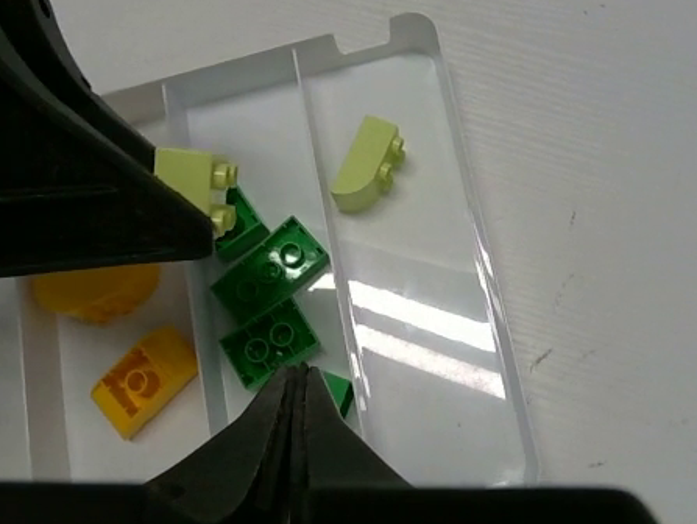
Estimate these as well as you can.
- Do you have the shallow white plastic tray in sight?
- Yes.
- What's the depth of the dark green bricks at pixel (x=275, y=304) in this frame?
- Roughly 332 mm.
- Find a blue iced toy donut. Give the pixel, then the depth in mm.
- There isn't a blue iced toy donut in this view.
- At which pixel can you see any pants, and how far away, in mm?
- This photo doesn't show any pants.
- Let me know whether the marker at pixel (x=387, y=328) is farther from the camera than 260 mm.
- The camera can't see the marker from here.
